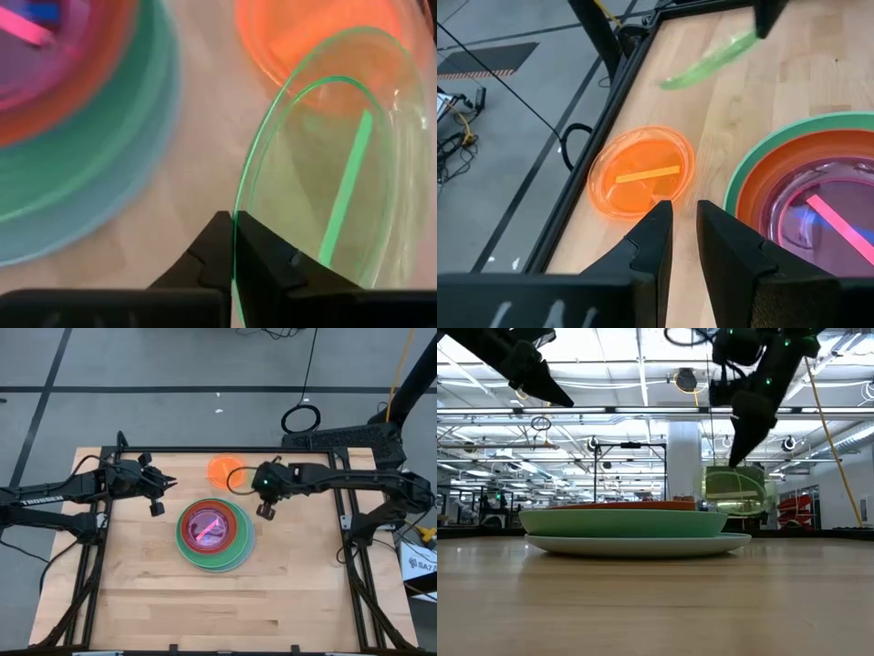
| distance point [59, 87] to the orange plate located at [326, 30] | 21.2 cm. |
| range to the orange plate located at [326, 30] | 26.7 cm. |
| point [118, 133] z-depth | 19.3 cm. |
| point-to-point distance point [348, 39]–point [118, 133] | 20.2 cm. |
| farthest of point [348, 39] and point [8, 38] | Point [348, 39]. |
